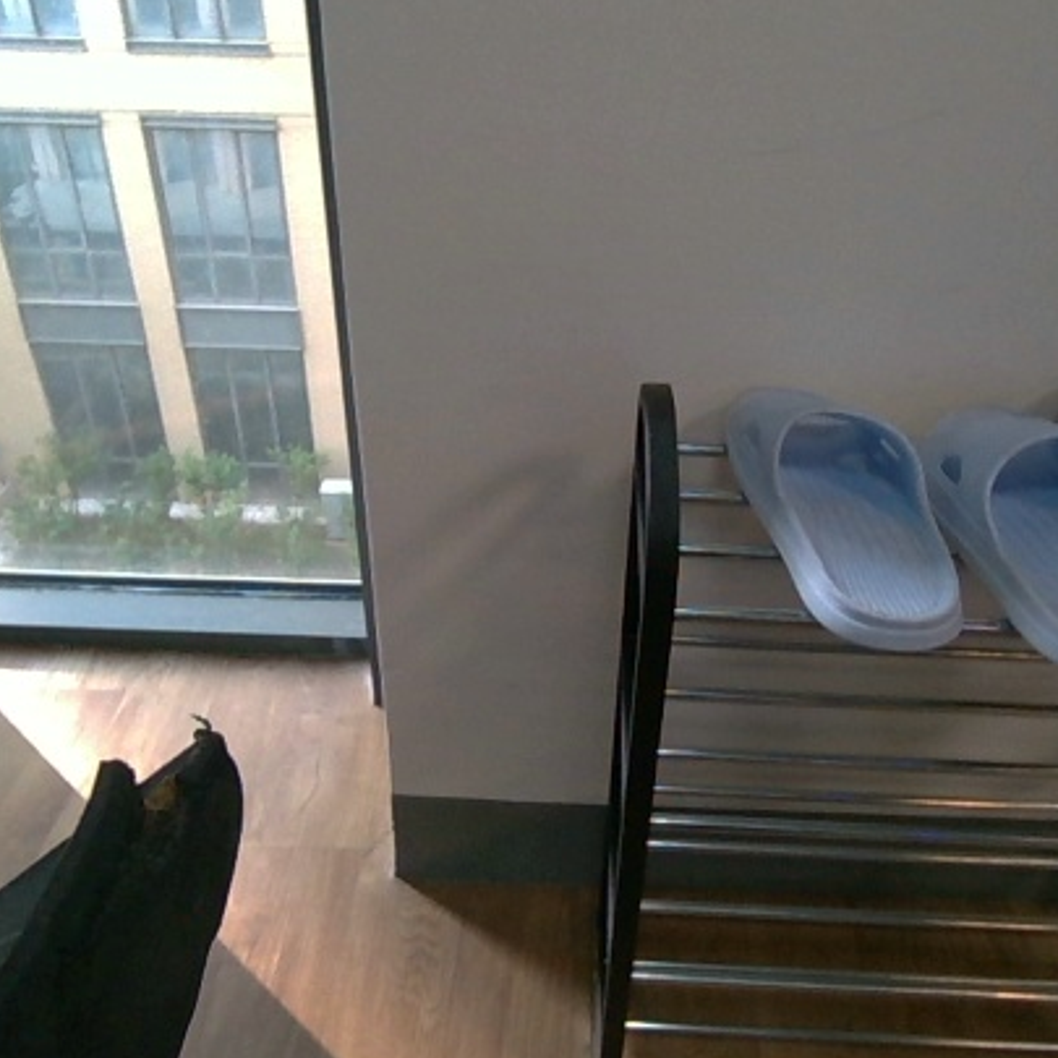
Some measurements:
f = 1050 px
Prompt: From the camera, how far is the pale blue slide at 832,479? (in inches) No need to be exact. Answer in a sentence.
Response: The depth of the pale blue slide at 832,479 is 22 in.

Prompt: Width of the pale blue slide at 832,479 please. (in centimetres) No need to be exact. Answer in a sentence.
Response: The pale blue slide at 832,479 measures 9 cm across.

